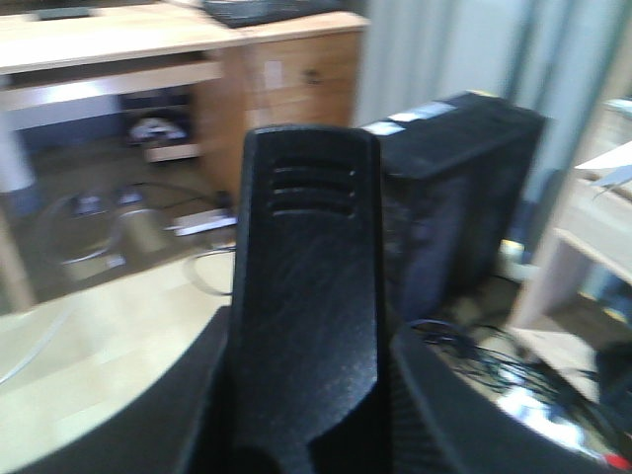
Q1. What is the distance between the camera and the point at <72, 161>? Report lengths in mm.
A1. Approx. 2129 mm.

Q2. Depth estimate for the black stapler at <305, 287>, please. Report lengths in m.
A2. Approx. 0.106 m.

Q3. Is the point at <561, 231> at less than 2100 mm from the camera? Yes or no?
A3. Yes.

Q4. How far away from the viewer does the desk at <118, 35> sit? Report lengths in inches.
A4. Approx. 49.5 in.

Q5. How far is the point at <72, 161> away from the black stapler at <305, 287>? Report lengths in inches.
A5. Approx. 89.5 in.

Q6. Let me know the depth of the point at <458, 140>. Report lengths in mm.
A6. Approx. 1204 mm.

